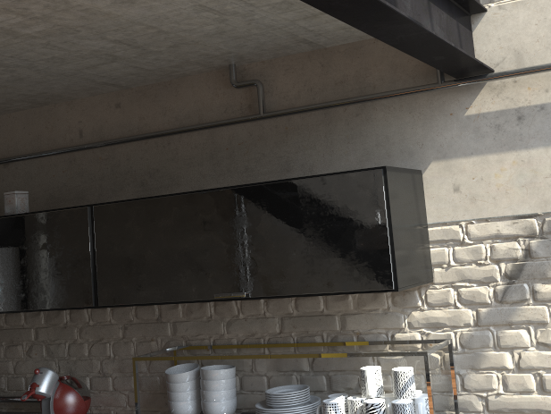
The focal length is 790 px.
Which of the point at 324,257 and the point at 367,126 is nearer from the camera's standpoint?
the point at 324,257

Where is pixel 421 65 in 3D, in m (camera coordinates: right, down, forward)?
(0.56, -0.54, 2.98)

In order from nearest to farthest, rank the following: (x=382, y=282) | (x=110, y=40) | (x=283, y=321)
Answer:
(x=382, y=282) < (x=110, y=40) < (x=283, y=321)

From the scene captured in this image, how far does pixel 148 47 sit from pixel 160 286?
91cm

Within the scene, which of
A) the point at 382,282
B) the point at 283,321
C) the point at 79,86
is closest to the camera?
the point at 382,282

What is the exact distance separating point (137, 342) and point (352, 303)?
1080mm

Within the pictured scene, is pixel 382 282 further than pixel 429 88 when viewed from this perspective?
No

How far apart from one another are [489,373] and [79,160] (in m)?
2.12

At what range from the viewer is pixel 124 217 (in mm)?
3196

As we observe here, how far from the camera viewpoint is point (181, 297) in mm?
3059

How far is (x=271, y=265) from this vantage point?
2.87 m

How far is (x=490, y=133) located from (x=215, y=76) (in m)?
1.24

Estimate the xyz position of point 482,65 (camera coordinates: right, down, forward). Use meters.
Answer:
(0.72, -0.49, 2.71)

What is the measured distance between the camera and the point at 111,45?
2.89m

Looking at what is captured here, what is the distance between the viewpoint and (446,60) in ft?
8.44

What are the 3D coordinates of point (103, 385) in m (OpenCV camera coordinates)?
(-0.79, 0.81, 3.74)

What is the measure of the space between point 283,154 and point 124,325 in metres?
1.12

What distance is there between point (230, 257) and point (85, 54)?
0.94 meters

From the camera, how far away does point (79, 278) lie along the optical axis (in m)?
3.31

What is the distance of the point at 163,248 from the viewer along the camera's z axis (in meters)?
3.10

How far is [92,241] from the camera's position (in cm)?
328

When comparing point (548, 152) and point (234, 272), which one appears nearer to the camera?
point (548, 152)

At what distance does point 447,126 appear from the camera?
2.93 m
